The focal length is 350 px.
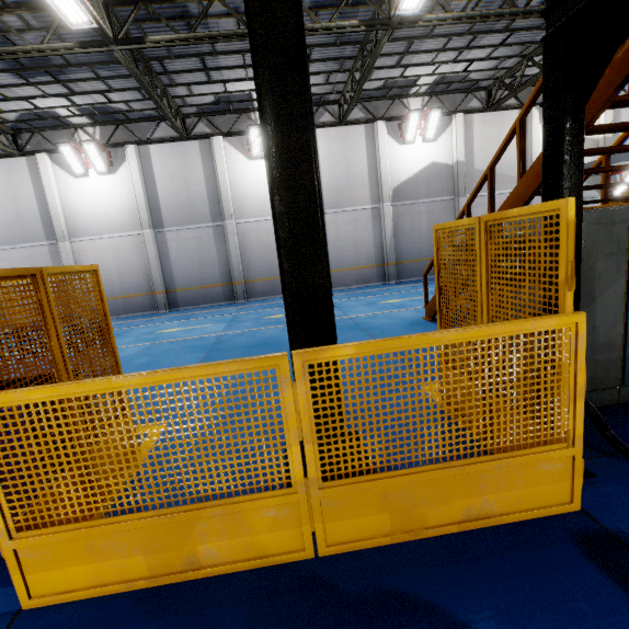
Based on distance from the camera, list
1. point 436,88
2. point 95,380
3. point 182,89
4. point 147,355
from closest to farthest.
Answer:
1. point 95,380
2. point 147,355
3. point 182,89
4. point 436,88

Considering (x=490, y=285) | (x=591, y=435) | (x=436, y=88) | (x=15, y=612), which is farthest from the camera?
(x=436, y=88)

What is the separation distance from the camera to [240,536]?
2.38 metres

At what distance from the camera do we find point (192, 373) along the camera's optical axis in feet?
7.03

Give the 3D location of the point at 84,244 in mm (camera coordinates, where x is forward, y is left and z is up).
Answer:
(17026, 11252, 3393)

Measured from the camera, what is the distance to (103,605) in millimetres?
2251

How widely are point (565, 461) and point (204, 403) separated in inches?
180

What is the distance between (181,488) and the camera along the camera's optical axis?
133 inches

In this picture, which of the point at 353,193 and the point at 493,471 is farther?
the point at 353,193

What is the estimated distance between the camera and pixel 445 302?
4.18 m

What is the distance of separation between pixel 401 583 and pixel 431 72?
1878 centimetres

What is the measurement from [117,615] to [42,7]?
13198 millimetres

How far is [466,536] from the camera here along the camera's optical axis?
98.2 inches

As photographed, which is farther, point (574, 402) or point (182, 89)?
point (182, 89)

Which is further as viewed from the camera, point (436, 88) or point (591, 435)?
point (436, 88)

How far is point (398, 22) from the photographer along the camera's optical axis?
998 cm

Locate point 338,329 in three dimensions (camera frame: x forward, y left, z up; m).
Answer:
(9.48, -0.62, -0.41)

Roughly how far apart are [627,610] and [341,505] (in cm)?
163

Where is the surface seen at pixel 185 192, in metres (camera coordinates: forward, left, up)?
(17.14, 6.32, 5.96)

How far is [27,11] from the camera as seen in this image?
9.03 meters

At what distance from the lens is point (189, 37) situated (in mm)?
9473

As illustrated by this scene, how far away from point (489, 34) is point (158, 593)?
701 inches

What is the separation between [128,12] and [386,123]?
11.8 m
